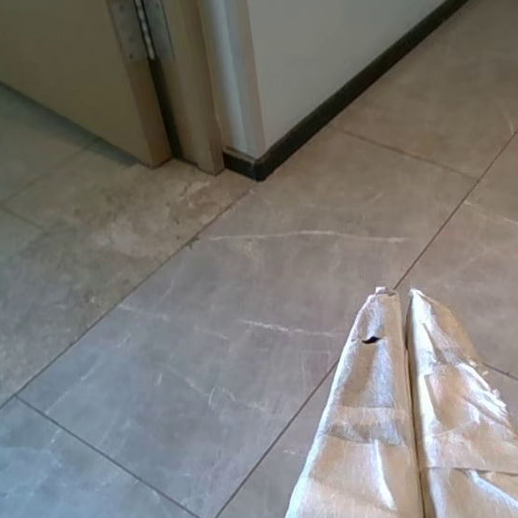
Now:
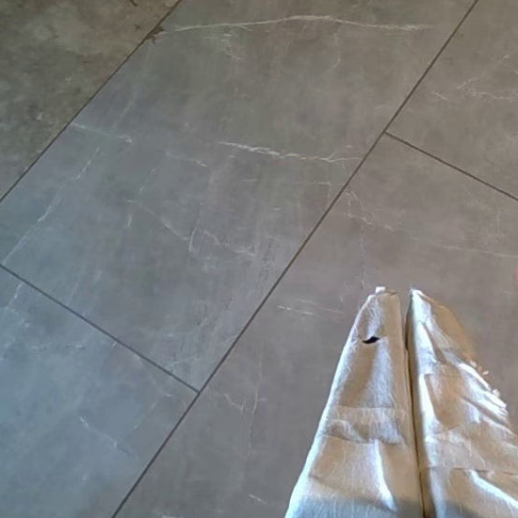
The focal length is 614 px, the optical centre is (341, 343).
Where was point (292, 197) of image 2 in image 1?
[298, 362]
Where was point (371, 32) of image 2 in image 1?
[364, 243]
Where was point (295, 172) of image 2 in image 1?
[301, 344]
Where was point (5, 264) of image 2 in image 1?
[47, 413]
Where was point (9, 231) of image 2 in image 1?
[55, 387]
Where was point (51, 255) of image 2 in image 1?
[88, 407]
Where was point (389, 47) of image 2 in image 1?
[378, 253]
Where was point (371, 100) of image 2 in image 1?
[364, 290]
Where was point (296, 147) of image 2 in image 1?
[302, 325]
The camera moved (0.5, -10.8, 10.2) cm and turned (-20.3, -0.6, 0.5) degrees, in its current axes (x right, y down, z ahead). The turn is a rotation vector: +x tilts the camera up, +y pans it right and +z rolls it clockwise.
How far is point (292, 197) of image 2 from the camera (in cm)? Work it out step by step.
Match in image 1: (298, 362)
Lens distortion: small
With the camera's turn undone = (298, 362) rotated by (20.3, 0.6, -0.5) degrees = (302, 138)
Shift in y = 138 − 197 = -59 px
Pixels from centre = 138 − 343 = -205 px
Depth = (focal length × move down − pixels from centre × move ahead) / shift = (614 × (-10.8) − (-205) × 10.2) / (-59) = (-6631.2 − (-2091)) / (-59) = -4540.2 / (-59) = 77.0 cm
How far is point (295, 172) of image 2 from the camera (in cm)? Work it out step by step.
Match in image 1: (301, 344)
Lens distortion: small
With the camera's turn undone = (301, 344) rotated by (20.3, 0.6, -0.5) degrees = (304, 117)
Shift in y = 117 − 172 = -55 px
Pixels from centre = 117 − 343 = -226 px
Depth = (focal length × move down − pixels from centre × move ahead) / shift = (614 × (-10.8) − (-226) × 10.2) / (-55) = (-6631.2 − (-2305.2)) / (-55) = -4326 / (-55) = 78.7 cm
